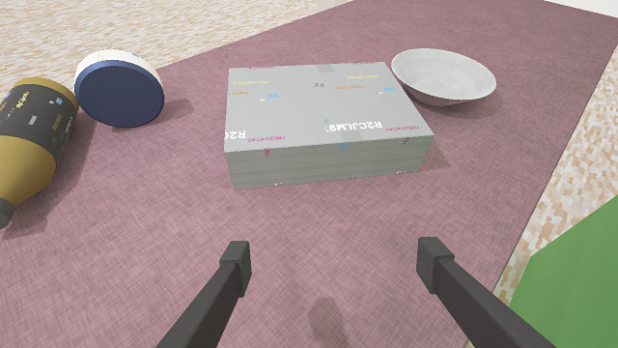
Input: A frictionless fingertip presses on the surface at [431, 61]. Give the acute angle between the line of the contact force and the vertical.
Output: around 43°
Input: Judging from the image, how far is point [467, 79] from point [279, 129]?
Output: around 32cm
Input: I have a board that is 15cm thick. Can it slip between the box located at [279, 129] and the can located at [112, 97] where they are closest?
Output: no
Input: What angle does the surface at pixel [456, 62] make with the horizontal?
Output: around 44°
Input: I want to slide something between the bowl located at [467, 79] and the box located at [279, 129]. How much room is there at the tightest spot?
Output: around 2cm
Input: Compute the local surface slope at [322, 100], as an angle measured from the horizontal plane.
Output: around 0°
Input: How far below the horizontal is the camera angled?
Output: around 48°
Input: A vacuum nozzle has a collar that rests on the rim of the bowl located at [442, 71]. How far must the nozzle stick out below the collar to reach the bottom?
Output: around 3cm
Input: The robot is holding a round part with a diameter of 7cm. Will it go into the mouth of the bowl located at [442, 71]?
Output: yes
